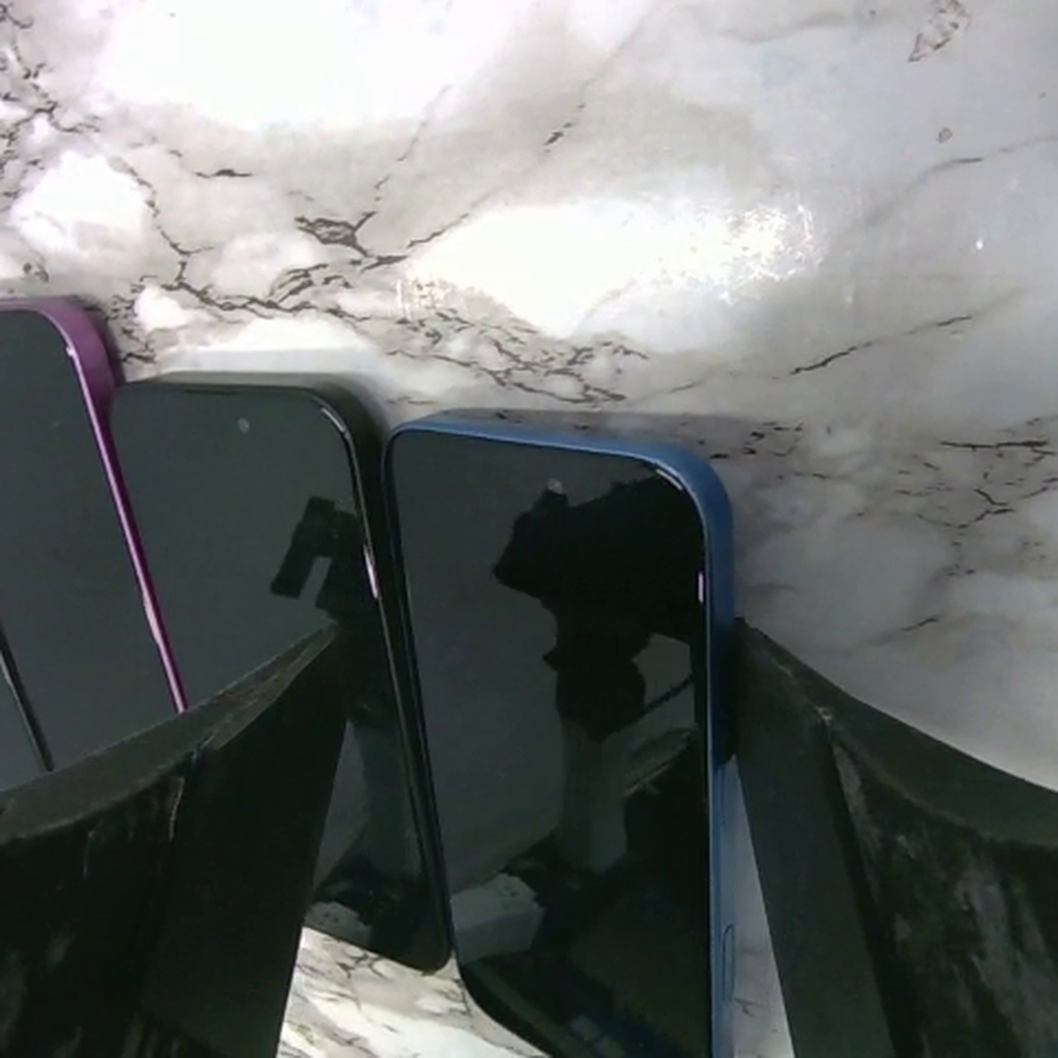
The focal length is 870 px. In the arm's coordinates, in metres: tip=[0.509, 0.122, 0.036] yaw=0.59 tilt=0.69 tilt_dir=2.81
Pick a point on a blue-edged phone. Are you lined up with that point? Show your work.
Blue-edged phone: at (556, 728)
Spot straight below the gripper: (554, 633)
Offset right in the picture ≈ -0.001 m
Offset up in the picture ≈ -0.022 m
Picture right, in the arm's axes = (cos(yaw), sin(yaw)) = (cos(0.59), sin(0.59)) = (0.831, 0.556)
Picture up, in the arm's axes = (-sin(yaw), cos(yaw)) = (-0.556, 0.831)
Move = offset right × picture right + offset up × picture up = -0.001 × (0.831, 0.556) + (-0.022) × (-0.556, 0.831) = (0.011, -0.019) m
Goal = tip + move = (0.509, 0.122) + (0.011, -0.019) = (0.520, 0.103) m
Distance to move = √(0.011² + (-0.019)²) = 0.022 m
Lined up (within 0.02 m)? 0.022 ≥ 0.02, so no
